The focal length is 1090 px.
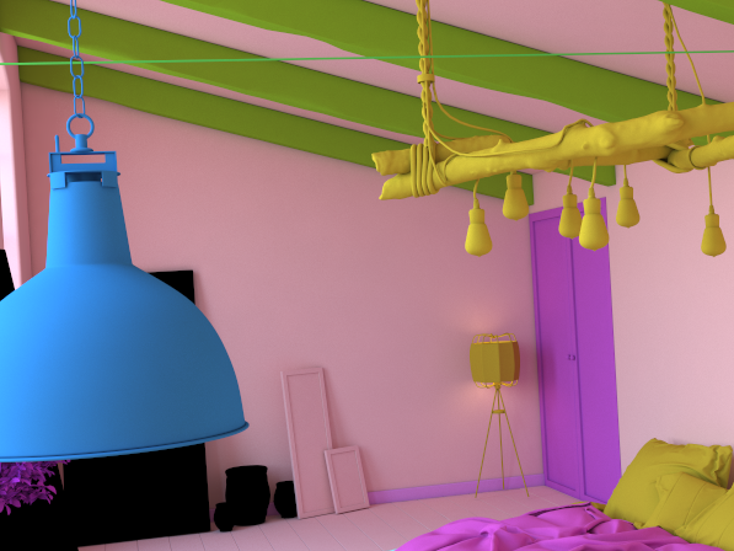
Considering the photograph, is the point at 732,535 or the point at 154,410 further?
the point at 732,535

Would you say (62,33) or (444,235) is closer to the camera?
(62,33)

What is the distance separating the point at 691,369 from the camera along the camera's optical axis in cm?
746

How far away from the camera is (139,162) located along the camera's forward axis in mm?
9503

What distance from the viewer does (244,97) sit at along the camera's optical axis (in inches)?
370

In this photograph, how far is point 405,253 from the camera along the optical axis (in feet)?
32.8

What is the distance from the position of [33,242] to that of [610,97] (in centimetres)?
516

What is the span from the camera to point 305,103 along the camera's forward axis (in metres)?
7.95

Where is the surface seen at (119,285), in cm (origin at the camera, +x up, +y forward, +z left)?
(-2, 185, 42)

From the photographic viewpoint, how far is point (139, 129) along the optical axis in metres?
9.52

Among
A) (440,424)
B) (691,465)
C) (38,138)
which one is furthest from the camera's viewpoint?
(440,424)

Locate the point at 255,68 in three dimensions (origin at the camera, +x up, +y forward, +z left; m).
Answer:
(1.48, 7.86, 0.80)

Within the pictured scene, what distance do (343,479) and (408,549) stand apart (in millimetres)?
3076

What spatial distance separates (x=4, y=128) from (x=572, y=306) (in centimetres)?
482

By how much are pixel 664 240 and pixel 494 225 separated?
263 cm

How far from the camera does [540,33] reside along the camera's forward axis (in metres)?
6.11

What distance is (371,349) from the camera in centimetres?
991

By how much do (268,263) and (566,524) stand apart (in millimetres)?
3927

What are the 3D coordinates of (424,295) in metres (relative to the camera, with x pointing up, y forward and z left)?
(-0.19, 10.04, -0.53)

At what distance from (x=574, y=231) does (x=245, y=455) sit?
5.93m

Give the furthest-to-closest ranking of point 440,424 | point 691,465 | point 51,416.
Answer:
point 440,424, point 691,465, point 51,416

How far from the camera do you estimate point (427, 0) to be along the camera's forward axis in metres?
4.14

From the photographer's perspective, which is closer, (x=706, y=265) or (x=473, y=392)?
(x=706, y=265)
